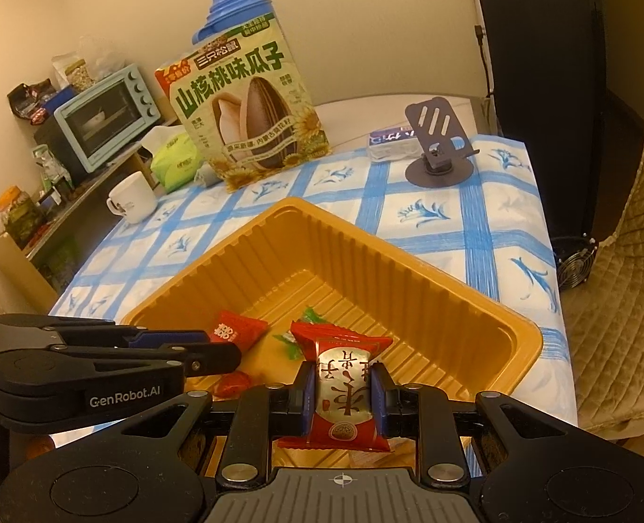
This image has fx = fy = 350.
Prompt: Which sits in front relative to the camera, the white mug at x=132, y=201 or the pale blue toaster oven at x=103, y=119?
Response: That would be the white mug.

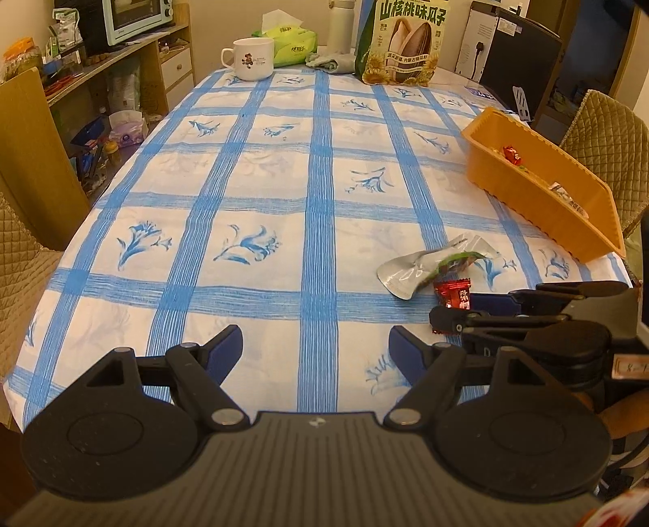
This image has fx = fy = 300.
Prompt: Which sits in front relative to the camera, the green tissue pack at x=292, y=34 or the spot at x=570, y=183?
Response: That would be the spot at x=570, y=183.

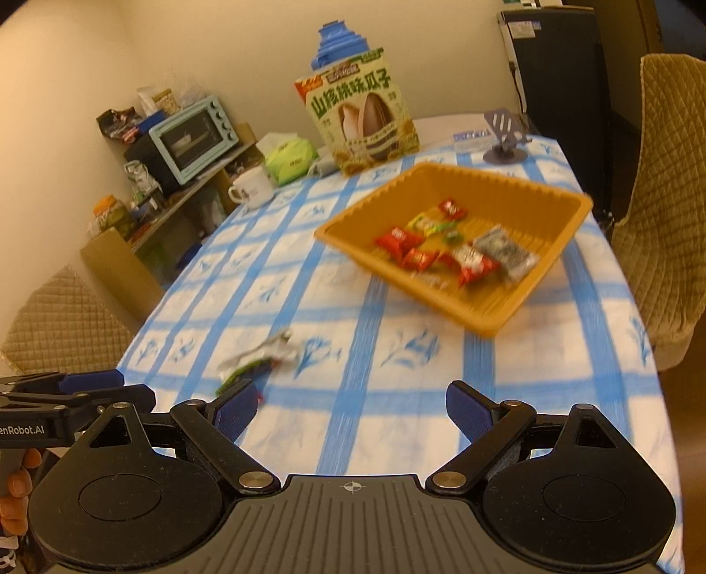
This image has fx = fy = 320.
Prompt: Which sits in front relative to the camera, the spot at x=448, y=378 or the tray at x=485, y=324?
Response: That would be the tray at x=485, y=324.

